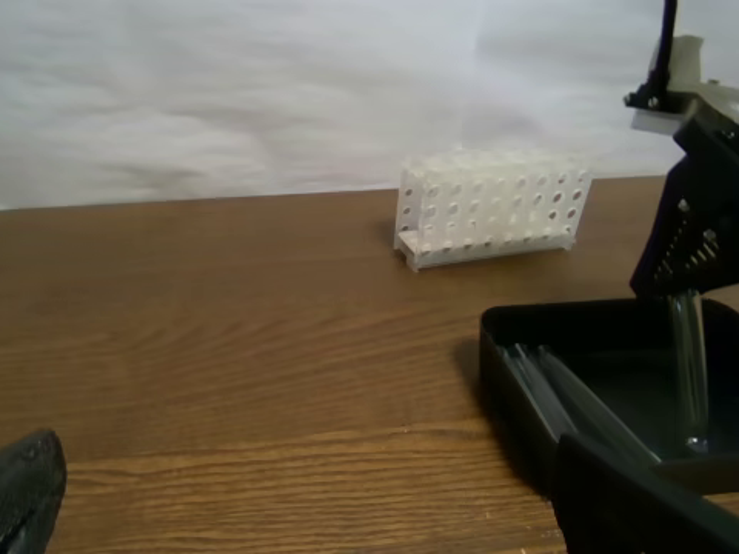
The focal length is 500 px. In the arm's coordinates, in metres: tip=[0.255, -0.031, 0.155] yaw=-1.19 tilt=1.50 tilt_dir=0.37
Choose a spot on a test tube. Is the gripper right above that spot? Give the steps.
Test tube: pixel (692, 362)
Going straight down, the gripper lands: below the image
Offset right in the image ≈ 0.221 m
Offset up in the image ≈ 0.174 m
Image right, in the arm's axes = (cos(yaw), sin(yaw)) = (cos(-1.19), sin(-1.19)) = (0.372, -0.928)
Image up, in the arm's axes = (-sin(yaw), cos(yaw)) = (0.928, 0.372)
Move = offset right × image right + offset up × image up = 0.221 × (0.372, -0.928) + 0.174 × (0.928, 0.372) = (0.244, -0.140) m
Goal = tip + move = (0.255, -0.031) + (0.244, -0.140) = (0.499, -0.171) m
Distance to move = √(0.244² + (-0.140)²) = 0.281 m
Lined up (within 0.02 m)? 0.281 ≥ 0.02, so no
